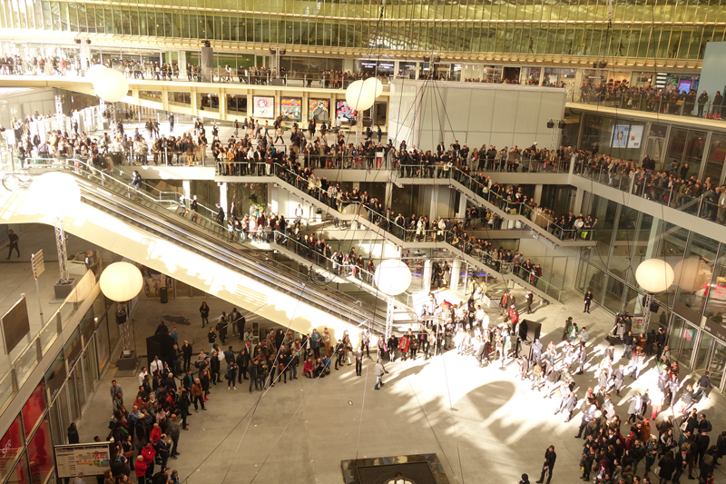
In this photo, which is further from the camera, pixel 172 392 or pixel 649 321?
pixel 649 321

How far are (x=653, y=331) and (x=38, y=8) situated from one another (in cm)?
3403

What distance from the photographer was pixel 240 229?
19406 mm

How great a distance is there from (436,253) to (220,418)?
11.9 m

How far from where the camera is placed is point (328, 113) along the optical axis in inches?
1249

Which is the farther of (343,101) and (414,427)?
(343,101)

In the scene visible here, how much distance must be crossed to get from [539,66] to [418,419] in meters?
28.1

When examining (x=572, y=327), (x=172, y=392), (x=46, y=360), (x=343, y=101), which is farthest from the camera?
(x=343, y=101)

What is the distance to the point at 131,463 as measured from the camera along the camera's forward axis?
1279cm

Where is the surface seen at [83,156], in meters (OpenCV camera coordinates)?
(-8.55, -2.61, 17.53)

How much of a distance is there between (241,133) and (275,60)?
8322 mm

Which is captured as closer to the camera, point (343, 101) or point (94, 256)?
point (94, 256)

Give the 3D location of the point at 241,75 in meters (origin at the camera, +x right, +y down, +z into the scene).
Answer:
(-6.11, -8.37, 28.86)

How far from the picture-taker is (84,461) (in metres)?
11.7

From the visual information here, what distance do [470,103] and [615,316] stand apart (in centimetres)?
1044

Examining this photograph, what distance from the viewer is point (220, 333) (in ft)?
63.4

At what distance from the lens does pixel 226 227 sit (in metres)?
19.3

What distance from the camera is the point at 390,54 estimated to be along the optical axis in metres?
35.6

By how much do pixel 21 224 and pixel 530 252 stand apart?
20887 mm

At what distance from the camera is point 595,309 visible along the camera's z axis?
23922 millimetres

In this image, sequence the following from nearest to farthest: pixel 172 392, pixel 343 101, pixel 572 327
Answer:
pixel 172 392 → pixel 572 327 → pixel 343 101

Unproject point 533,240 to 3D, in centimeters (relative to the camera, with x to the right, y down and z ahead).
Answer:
(765, -8, 2575)

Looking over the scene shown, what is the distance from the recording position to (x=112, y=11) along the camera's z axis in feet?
107
